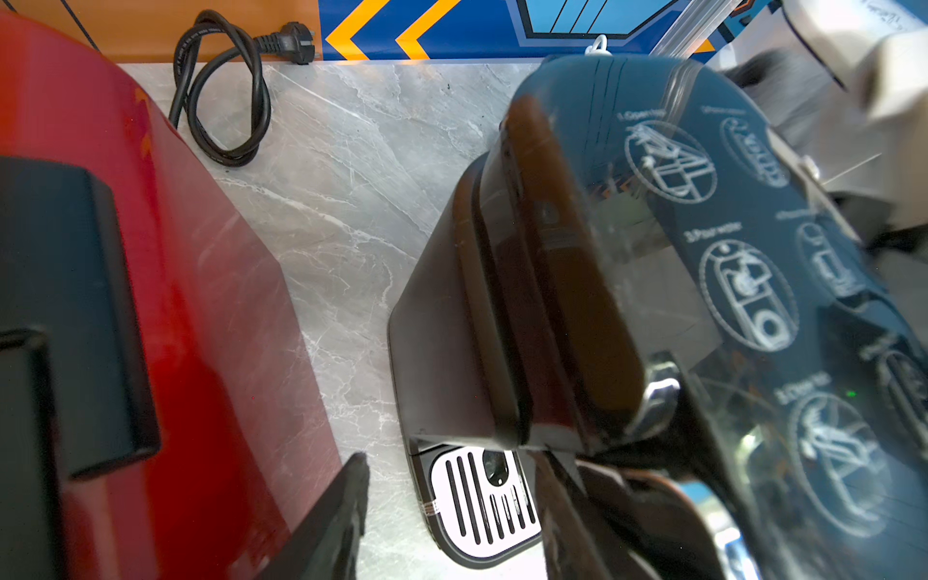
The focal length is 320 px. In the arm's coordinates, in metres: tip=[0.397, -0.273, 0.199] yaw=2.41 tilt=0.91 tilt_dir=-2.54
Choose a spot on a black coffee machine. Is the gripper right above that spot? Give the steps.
Black coffee machine: at (684, 246)
Going straight down, the gripper lands at: (386, 445)
Error right in the picture ≈ 0.037 m
Error up in the picture ≈ 0.045 m
Picture right, in the arm's axes = (cos(yaw), sin(yaw)) = (cos(2.41), sin(2.41)) = (-0.744, 0.668)
Picture up, in the arm's axes = (-sin(yaw), cos(yaw)) = (-0.668, -0.744)
Move = error right · picture right + error up · picture up = 0.037 · (-0.744, 0.668) + 0.045 · (-0.668, -0.744) = (-0.058, -0.009) m
Goal = tip + move = (0.397, -0.273) + (-0.058, -0.009) = (0.339, -0.282) m
Length of the move = √((-0.058)² + (-0.009)²) = 0.059 m
Lined up (within 0.02 m)? 0.059 ≥ 0.02, so no
